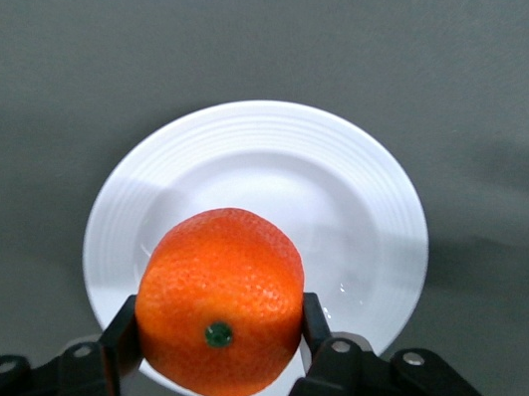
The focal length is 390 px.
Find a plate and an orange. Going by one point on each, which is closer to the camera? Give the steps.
Plate: pixel (292, 163), depth: about 24.6 cm
Orange: pixel (219, 307), depth: about 12.7 cm
Compare the depths: 12.7 < 24.6
Closer to the camera: orange
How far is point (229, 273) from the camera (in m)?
0.131
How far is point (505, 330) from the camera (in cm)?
31.7
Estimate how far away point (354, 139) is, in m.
0.234
